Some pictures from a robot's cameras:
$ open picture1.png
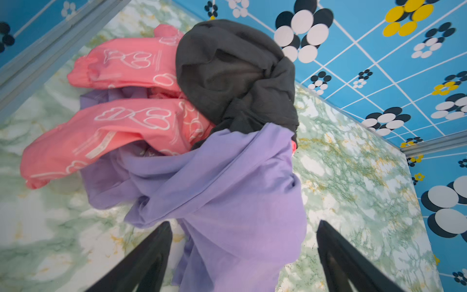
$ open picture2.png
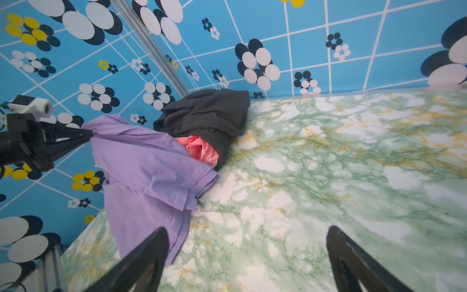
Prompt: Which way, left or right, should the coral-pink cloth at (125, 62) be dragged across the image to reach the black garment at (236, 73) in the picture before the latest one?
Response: right

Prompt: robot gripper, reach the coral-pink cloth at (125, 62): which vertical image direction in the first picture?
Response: up

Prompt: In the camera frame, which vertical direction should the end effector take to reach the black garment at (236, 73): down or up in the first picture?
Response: up

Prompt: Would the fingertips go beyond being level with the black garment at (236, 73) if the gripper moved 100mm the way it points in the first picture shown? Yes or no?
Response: No

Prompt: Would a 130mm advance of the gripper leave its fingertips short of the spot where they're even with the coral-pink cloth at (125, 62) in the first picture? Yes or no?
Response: Yes

